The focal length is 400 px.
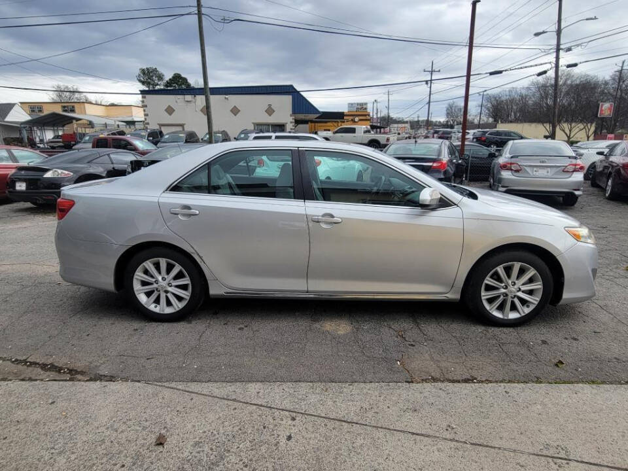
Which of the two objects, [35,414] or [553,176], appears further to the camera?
[553,176]

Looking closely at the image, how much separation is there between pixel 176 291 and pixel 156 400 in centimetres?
116

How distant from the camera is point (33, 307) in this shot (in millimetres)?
4023

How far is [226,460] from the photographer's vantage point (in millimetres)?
2123

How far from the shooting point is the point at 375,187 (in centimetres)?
354

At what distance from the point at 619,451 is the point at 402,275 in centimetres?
178

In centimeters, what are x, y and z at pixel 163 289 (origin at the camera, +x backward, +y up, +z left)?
(-359, -49, 135)

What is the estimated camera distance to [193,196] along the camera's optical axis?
3512 mm

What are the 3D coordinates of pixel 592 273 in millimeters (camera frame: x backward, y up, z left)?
(-3496, -335, -2439)

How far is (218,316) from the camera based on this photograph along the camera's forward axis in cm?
379

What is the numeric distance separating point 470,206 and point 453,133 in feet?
118

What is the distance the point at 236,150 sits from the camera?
3619mm

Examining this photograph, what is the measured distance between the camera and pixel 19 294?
435 centimetres

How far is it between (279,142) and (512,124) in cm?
6795

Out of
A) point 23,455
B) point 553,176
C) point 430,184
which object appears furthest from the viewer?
point 553,176

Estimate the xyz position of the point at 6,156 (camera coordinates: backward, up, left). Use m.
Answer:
(-9.86, 1.95, 7.61)

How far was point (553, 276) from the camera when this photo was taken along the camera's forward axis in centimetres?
356

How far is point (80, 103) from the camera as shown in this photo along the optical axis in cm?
6944

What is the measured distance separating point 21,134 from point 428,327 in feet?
170

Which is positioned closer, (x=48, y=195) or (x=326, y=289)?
(x=326, y=289)

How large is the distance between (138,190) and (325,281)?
1852 millimetres

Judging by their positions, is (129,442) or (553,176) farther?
(553,176)

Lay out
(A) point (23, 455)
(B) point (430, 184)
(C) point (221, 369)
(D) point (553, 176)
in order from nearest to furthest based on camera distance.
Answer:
(A) point (23, 455) < (C) point (221, 369) < (B) point (430, 184) < (D) point (553, 176)
